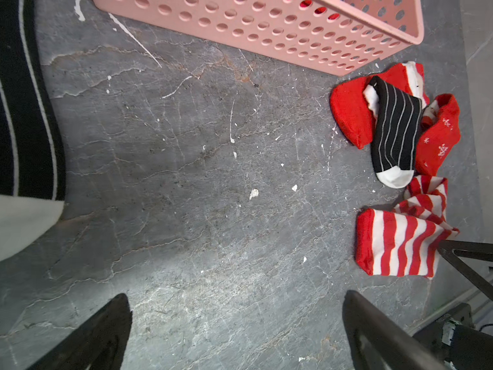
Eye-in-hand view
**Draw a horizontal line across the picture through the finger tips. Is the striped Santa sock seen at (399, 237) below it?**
no

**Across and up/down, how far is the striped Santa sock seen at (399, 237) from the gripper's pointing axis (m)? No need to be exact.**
0.21 m to the right / 0.09 m down

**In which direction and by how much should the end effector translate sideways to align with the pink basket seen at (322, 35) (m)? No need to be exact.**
0.07 m to the right

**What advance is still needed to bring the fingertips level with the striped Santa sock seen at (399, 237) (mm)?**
155 mm

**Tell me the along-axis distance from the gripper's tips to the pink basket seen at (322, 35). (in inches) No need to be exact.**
6 in

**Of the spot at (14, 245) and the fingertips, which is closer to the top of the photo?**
the spot at (14, 245)

